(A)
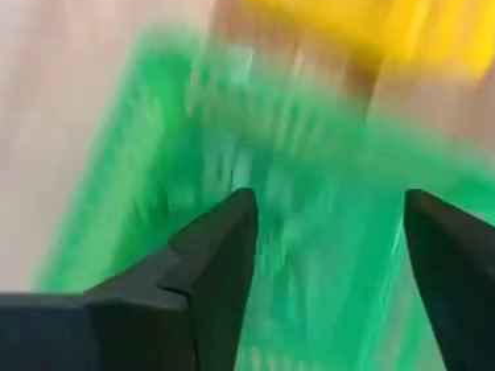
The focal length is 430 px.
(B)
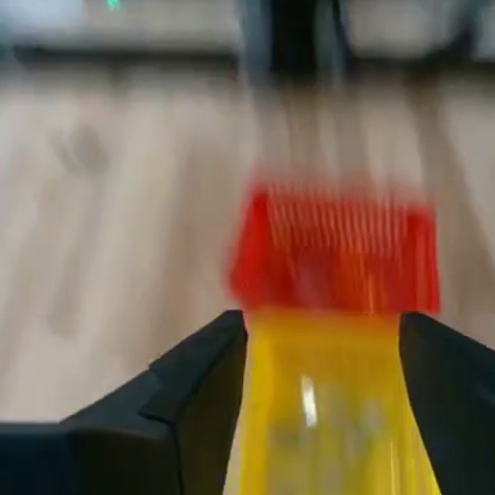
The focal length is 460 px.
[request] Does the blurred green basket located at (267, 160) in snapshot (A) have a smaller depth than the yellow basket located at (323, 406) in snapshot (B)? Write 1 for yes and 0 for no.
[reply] 1
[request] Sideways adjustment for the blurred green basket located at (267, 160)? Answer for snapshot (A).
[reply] Left: 2.5 centimeters.
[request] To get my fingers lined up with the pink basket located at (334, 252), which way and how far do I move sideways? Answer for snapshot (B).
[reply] Right: 3.0 centimeters.
